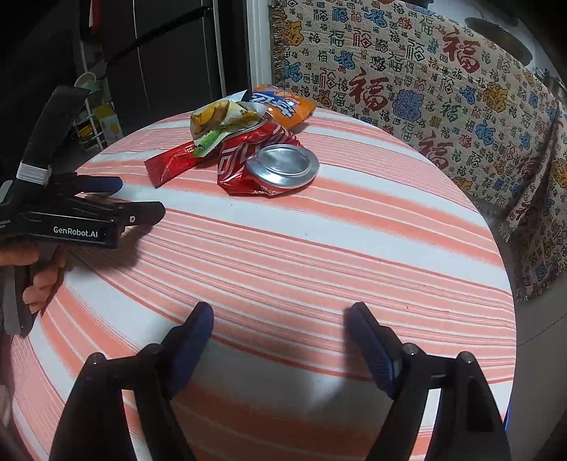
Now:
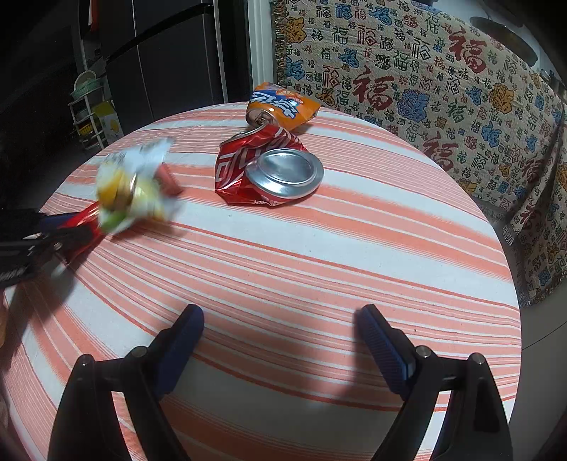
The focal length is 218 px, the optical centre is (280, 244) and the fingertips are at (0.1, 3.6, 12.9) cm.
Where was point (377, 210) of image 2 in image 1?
[370, 200]
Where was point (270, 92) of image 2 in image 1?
[269, 93]
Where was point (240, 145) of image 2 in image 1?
[241, 140]
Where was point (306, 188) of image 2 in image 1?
[302, 179]
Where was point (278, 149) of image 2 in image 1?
[276, 145]
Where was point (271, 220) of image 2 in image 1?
[270, 208]
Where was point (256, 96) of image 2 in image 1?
[255, 97]
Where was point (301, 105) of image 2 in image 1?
[297, 105]
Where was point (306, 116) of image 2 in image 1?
[302, 116]
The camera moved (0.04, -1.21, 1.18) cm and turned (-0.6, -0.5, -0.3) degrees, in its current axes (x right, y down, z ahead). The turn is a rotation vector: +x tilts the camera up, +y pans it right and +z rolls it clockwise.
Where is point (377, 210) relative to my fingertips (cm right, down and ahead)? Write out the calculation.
Same point in image 1: (370, 200)
Lens distortion: too large to triangulate
Estimated depth ≈ 15.9 cm
Right of the camera ≈ 7.7 cm
Down from the camera ≈ -2.6 cm
Offset = (right, down, depth) - fingertips = (7.7, -2.6, 15.9) - (0.1, 3.6, 12.9) = (7.6, -6.2, 3.0) cm
Would the fingertips close on that exact spot? no
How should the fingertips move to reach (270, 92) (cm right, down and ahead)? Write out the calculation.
Same point in image 1: (269, 93)
Lens distortion: too large to triangulate
Estimated depth ≈ 22.8 cm
Right of the camera ≈ -1.3 cm
Down from the camera ≈ -19.3 cm
Offset = (right, down, depth) - fingertips = (-1.3, -19.3, 22.8) - (0.1, 3.6, 12.9) = (-1.4, -22.9, 9.9) cm
Would the fingertips close on that exact spot? no
